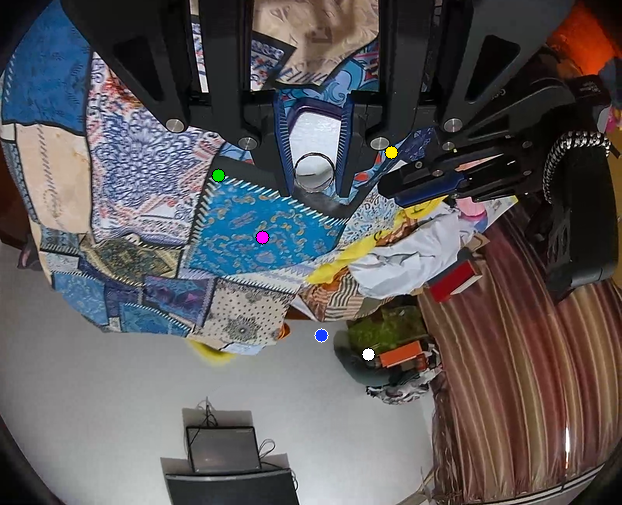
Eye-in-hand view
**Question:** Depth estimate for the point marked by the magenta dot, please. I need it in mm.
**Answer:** 367 mm

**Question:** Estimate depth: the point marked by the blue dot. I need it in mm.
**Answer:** 1739 mm

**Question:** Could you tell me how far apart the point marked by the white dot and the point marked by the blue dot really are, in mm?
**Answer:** 389 mm

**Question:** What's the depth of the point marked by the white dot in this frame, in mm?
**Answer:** 1563 mm

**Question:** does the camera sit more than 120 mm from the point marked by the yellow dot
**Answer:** yes

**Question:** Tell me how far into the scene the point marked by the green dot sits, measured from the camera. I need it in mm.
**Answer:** 267 mm

